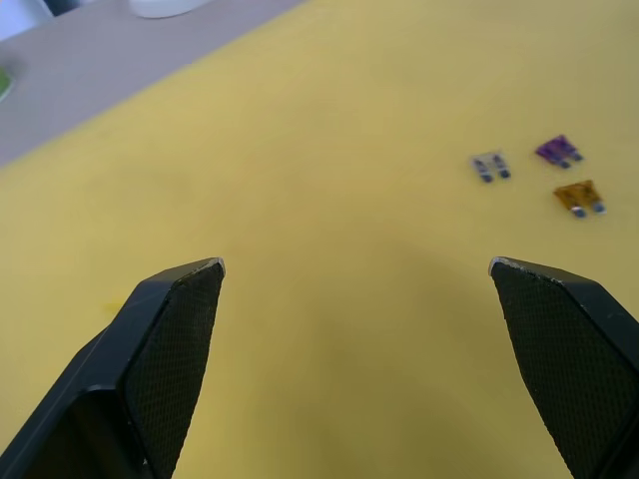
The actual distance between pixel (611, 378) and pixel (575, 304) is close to 13 mm.
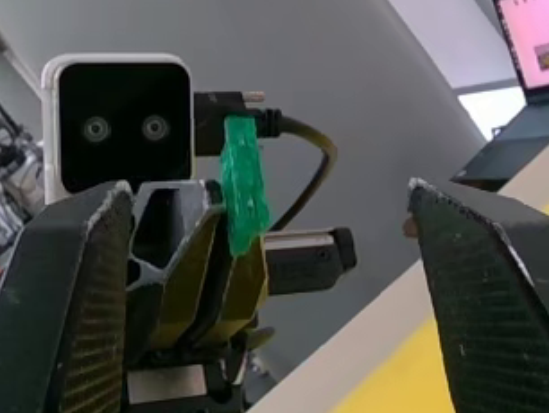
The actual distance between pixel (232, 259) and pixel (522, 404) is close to 75 mm.
